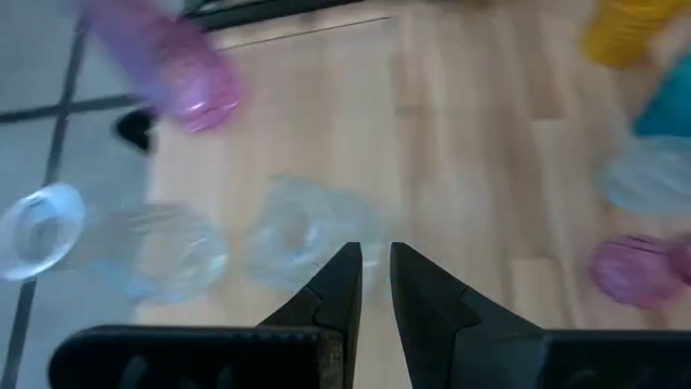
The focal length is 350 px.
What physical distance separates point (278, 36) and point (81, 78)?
193.6cm

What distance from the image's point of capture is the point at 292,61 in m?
0.27

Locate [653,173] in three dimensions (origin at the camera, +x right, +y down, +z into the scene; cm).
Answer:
(24.4, -1.9, 27.6)

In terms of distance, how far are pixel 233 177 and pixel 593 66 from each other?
38.8 centimetres

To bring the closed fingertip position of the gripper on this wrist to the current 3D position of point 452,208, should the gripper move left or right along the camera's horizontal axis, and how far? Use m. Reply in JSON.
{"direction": "right", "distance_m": 0.099}

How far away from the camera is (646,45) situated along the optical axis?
1.142 ft

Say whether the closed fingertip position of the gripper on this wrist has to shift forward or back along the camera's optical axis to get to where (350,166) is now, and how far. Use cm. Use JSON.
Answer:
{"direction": "forward", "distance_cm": 13.0}

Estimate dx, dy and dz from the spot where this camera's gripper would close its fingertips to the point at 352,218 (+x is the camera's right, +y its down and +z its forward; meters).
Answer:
(-0.007, -0.005, 0.120)

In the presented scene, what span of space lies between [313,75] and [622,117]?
31.9 cm

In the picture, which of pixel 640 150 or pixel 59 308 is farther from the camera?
pixel 59 308

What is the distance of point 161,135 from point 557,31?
424mm

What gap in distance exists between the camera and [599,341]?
3.5 centimetres

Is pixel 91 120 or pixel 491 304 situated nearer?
pixel 491 304

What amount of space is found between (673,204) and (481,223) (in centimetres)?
15.8

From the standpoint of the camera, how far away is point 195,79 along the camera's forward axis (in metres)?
0.24

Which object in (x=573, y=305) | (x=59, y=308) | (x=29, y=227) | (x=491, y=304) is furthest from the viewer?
(x=59, y=308)

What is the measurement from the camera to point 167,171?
0.875ft

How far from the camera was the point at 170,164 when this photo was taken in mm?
268

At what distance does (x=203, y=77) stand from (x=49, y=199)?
0.443ft

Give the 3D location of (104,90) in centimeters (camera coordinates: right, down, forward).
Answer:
(-115.6, -50.9, 164.3)

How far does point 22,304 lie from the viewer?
4.563ft

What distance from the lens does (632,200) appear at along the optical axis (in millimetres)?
319

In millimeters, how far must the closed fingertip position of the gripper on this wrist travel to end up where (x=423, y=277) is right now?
31

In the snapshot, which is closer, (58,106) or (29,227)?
(29,227)

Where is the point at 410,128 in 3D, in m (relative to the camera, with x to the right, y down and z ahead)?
(0.071, -0.078, 0.395)

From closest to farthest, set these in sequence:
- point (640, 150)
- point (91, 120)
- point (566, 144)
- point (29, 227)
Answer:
1. point (29, 227)
2. point (640, 150)
3. point (566, 144)
4. point (91, 120)

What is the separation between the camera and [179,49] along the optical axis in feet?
0.75
